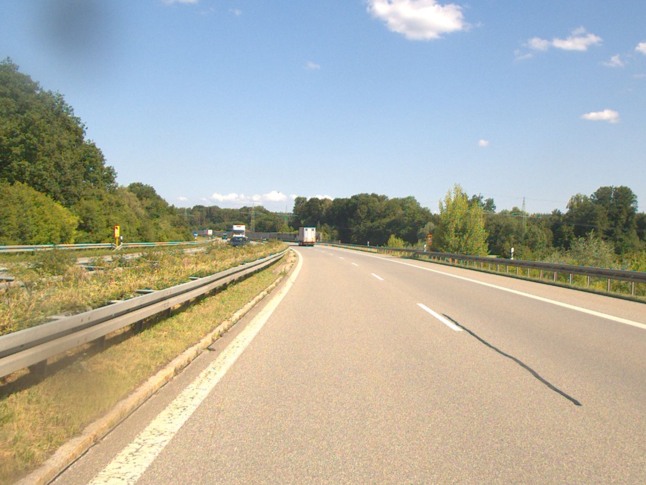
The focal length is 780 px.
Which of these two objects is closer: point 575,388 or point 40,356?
point 40,356

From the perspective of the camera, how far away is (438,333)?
42.6 ft

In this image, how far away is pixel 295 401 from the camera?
24.9ft

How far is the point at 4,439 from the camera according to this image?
542 centimetres

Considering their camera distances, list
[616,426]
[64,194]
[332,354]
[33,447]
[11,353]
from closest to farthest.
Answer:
[33,447]
[11,353]
[616,426]
[332,354]
[64,194]

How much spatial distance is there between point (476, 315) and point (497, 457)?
1087 centimetres

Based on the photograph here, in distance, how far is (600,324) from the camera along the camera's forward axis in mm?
14425

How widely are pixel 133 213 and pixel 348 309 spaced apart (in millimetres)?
63482

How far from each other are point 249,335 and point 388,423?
250 inches

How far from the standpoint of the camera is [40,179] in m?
64.0

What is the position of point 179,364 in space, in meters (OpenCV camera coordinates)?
(-1.69, 1.38, 9.35)

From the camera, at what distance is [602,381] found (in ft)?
28.0

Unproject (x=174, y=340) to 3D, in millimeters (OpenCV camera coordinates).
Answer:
(-2031, 1273, 10836)

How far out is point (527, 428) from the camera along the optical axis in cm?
636

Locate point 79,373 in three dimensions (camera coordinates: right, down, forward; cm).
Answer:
(-242, 124, 790)

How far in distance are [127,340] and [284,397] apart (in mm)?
3355

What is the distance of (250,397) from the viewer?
25.2 feet

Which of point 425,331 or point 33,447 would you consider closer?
point 33,447

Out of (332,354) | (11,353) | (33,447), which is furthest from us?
(332,354)

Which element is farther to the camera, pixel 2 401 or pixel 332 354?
pixel 332 354

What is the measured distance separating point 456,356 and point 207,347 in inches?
138

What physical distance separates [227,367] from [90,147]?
74.7 m

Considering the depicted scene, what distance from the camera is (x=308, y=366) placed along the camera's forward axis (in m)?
9.57
